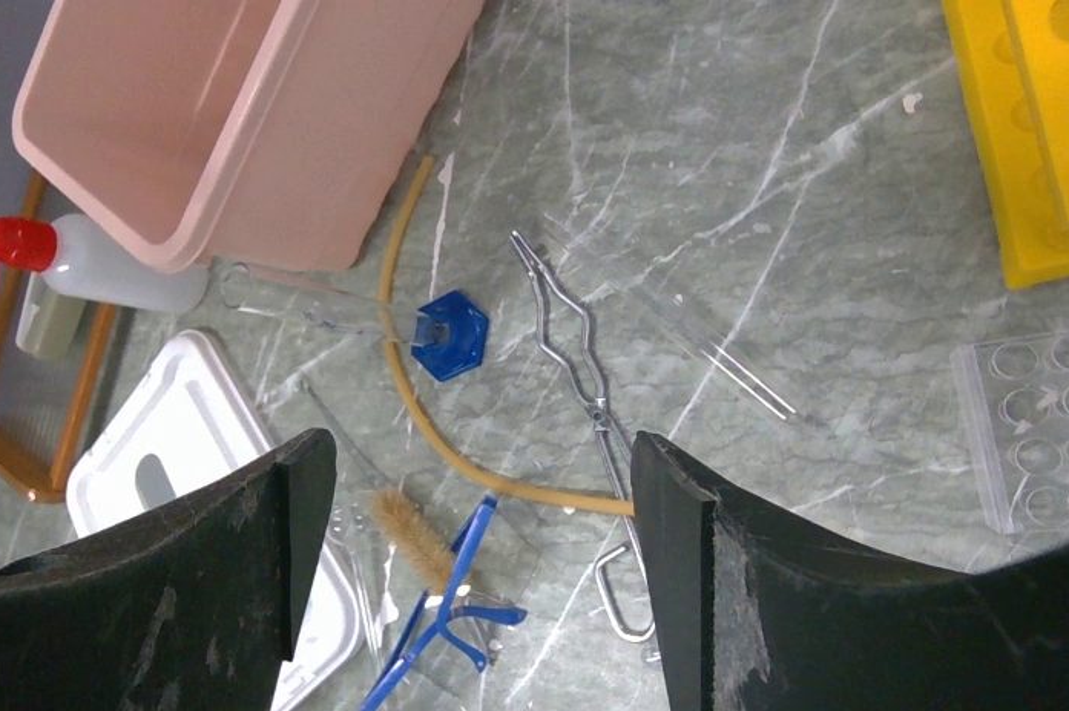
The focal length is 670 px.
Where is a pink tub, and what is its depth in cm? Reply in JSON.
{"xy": [226, 175], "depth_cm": 32.6}
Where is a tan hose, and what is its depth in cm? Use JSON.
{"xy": [537, 494], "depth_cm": 38.1}
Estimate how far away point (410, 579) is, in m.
0.423
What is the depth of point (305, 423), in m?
0.476
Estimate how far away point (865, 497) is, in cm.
30.8
